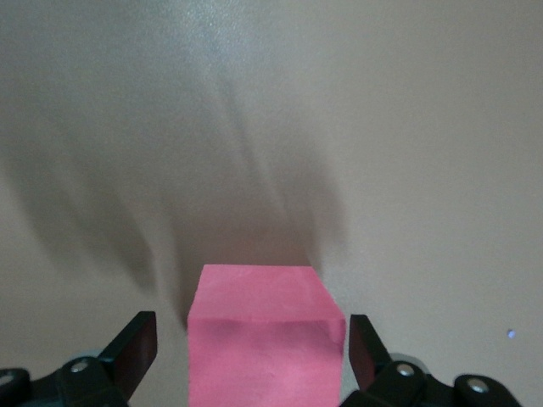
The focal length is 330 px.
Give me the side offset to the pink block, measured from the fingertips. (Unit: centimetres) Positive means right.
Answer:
0.8
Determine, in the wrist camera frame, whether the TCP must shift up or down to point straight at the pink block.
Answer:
up
